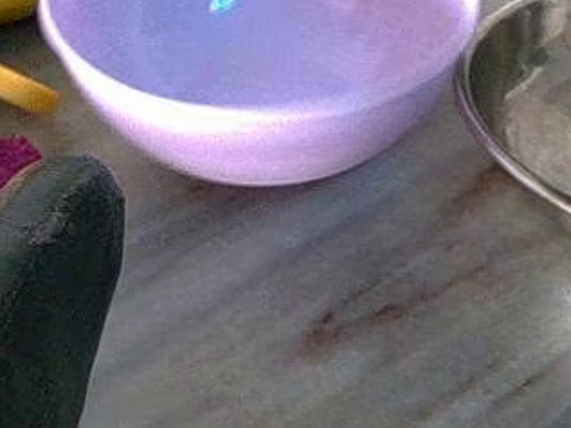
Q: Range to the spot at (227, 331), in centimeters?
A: 21.4
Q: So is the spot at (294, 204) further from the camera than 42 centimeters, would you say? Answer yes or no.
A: No.
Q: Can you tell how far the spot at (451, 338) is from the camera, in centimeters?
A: 20.4
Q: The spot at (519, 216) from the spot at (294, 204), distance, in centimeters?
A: 7.4
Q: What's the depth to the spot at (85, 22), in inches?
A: 9.4
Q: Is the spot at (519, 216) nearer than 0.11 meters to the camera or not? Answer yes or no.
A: No.
